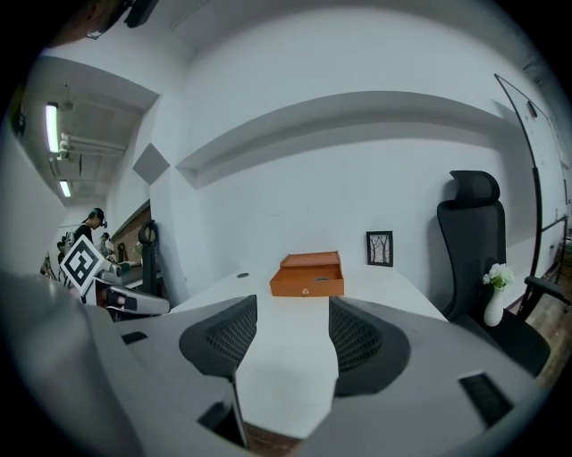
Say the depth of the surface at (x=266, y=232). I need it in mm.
About 774 millimeters.
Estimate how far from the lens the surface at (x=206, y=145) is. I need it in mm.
About 677 millimeters.
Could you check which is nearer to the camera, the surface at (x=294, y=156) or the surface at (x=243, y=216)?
The surface at (x=294, y=156).
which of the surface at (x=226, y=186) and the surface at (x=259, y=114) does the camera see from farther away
The surface at (x=226, y=186).
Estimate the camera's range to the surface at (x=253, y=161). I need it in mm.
About 770 millimeters.
